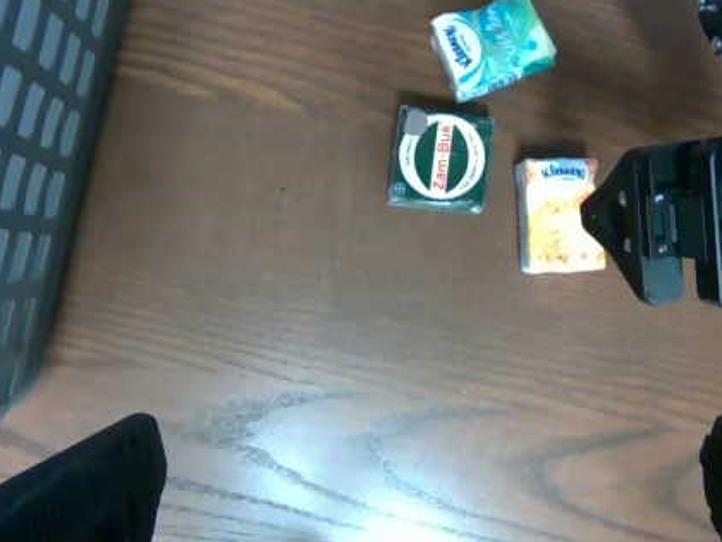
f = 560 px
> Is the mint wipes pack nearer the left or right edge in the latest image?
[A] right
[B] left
[A]
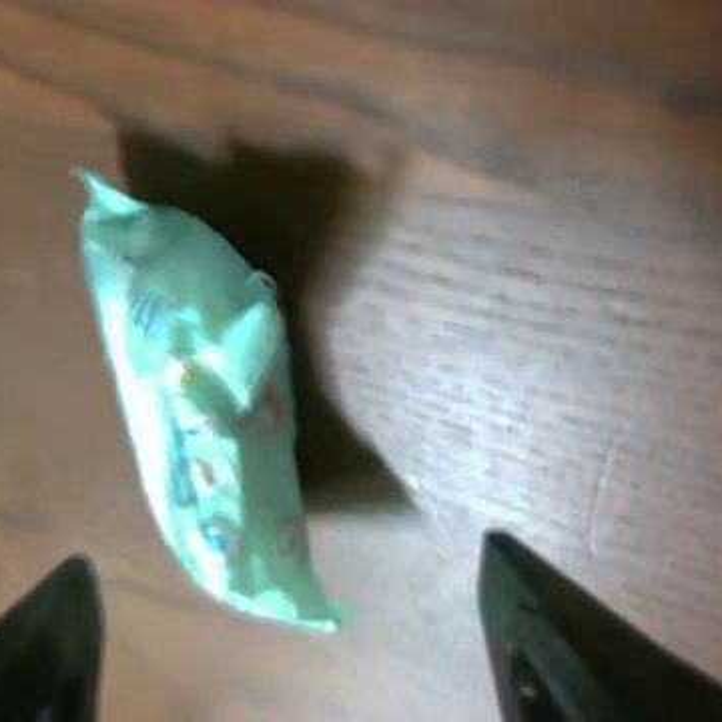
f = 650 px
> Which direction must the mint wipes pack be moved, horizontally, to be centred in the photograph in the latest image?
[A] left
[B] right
[B]
